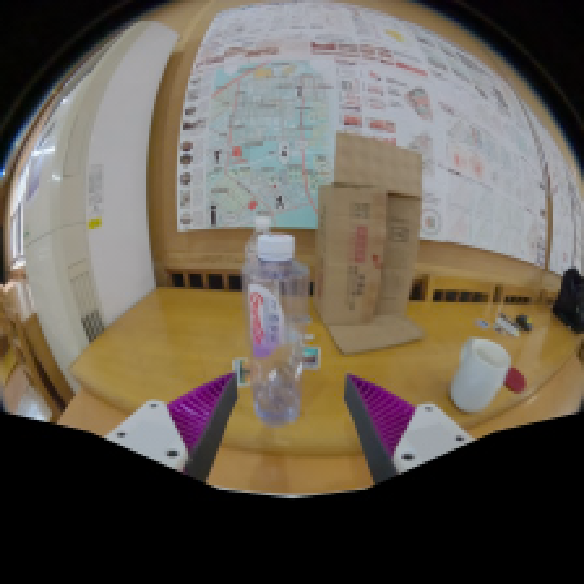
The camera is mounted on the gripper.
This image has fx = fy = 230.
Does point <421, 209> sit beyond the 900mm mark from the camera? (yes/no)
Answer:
no
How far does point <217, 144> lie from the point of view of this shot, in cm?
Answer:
54.5cm
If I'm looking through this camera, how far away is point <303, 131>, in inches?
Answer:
20.6in
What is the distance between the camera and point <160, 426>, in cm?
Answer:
7.5cm
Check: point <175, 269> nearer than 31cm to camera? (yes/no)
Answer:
no
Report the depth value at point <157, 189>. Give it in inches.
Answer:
23.8in
